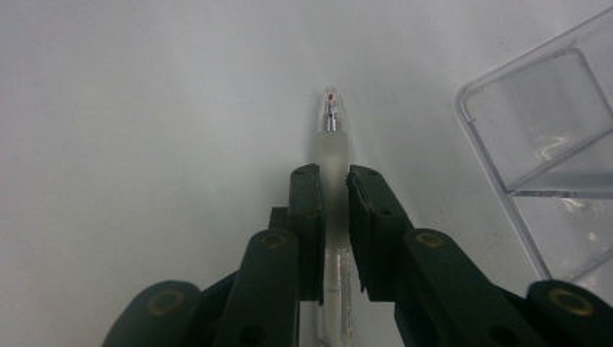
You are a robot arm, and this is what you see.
Prompt: Camera-to-spot at <247, 116> range? A rough figure will do.
Response: Roughly 4 inches

Prompt: how far away is the spot at <531, 19> from the camera in this shot
A rough figure will do.
Response: Roughly 5 inches

Prompt: Depth reading at the spot at <366, 35>? A rough figure will do.
Response: Roughly 5 inches

Prompt: In this picture, how far from the camera is the spot at <305, 127>? A rough figure will do.
Response: Roughly 4 inches

Prompt: Along the viewing direction, how far away is the spot at <52, 275>? A rough figure will do.
Response: Roughly 4 inches

Prompt: Which is nearer to us in this shot, the spot at <77, 249> or the spot at <461, 253>?
Response: The spot at <461, 253>

Prompt: Distance from the spot at <52, 275> to the spot at <247, 116>? A rough figure will do.
Response: Roughly 3 inches

